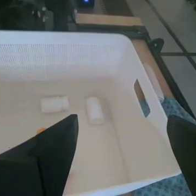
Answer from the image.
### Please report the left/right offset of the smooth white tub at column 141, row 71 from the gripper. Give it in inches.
Maybe 2.2 in to the right.

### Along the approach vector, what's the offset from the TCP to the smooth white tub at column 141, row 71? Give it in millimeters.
Close to 235 mm.

